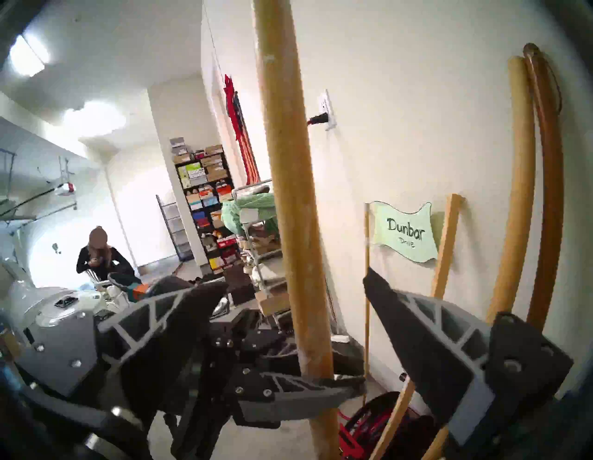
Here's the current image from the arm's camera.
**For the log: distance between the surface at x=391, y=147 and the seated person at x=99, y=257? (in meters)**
The 3D distance between the surface at x=391, y=147 and the seated person at x=99, y=257 comes to 3.58 m.

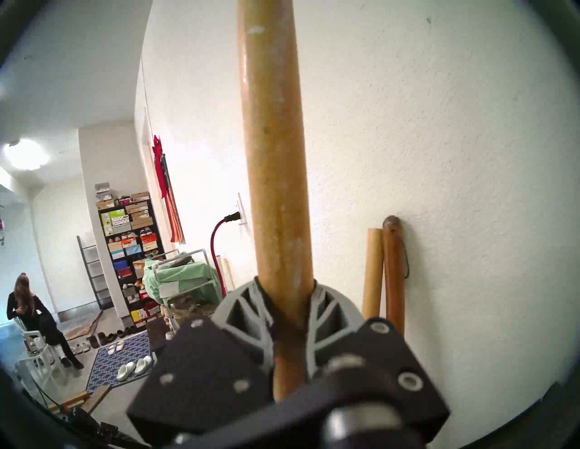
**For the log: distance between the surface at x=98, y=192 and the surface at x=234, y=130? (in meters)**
The 3D distance between the surface at x=98, y=192 and the surface at x=234, y=130 comes to 3.37 m.

